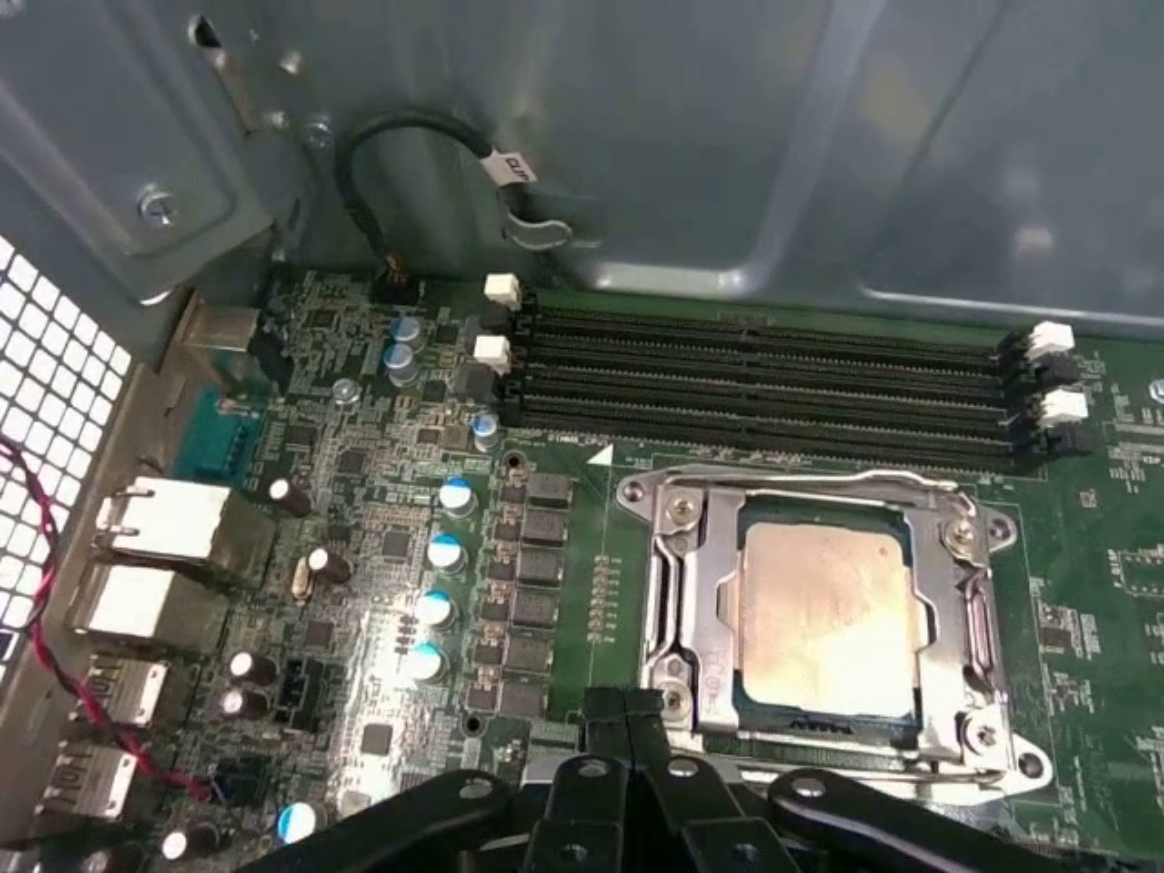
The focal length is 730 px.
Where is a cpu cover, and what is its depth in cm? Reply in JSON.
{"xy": [957, 637], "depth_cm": 16.7}
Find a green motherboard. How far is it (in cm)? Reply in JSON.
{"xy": [564, 548], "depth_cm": 18.2}
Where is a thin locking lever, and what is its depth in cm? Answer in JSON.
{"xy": [782, 481], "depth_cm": 18.5}
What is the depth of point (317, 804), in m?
0.16
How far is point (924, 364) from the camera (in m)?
0.20
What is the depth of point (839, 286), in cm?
20.4
